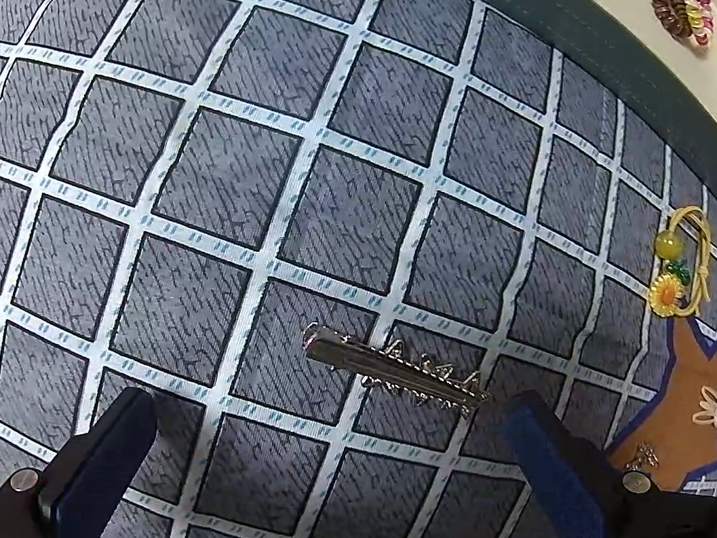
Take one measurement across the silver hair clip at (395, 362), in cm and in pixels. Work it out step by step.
Physical size: about 1.7 cm
Edge pixels: (386, 388), (403, 342)
Size in pixels = sqrt((403 - 386)^2 + (388 - 342)^2) = 49 px
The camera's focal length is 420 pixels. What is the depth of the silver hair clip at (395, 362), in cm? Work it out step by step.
Distance from the camera = focal length * physical size / size in pixels = 420 * 1.7 / 49 = 14.6 cm
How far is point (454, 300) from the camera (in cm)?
14.0
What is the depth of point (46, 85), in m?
0.118
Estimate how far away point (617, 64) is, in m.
0.147
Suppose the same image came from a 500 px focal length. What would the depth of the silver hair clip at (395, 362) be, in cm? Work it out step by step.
Distance from the camera = focal length * physical size / size in pixels = 500 * 1.7 / 49 = 17.3 cm
